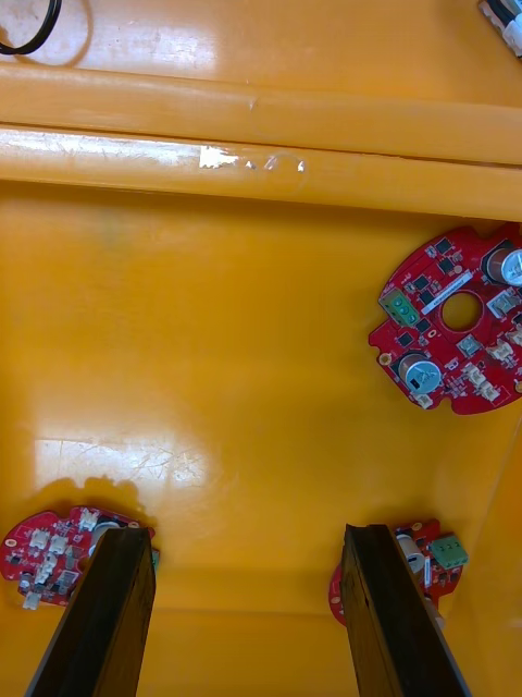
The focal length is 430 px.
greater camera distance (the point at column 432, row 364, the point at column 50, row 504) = the point at column 50, row 504
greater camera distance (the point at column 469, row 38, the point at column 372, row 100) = the point at column 469, row 38
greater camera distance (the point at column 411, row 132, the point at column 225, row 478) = the point at column 225, row 478
